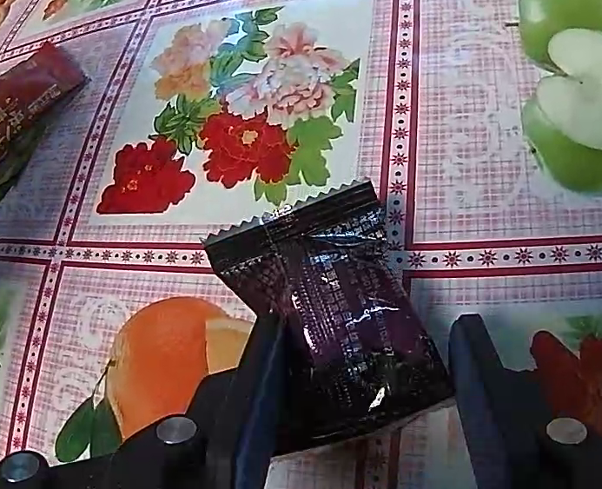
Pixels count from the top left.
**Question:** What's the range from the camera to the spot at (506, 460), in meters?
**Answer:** approximately 0.069 m

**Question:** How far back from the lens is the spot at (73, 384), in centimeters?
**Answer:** approximately 16.0 cm

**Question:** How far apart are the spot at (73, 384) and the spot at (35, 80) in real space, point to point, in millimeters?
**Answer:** approximately 143 mm

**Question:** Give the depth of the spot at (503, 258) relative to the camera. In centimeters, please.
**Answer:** approximately 13.0 cm

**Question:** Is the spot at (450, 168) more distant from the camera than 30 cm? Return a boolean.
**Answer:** false

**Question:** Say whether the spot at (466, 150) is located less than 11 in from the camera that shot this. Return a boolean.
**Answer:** true

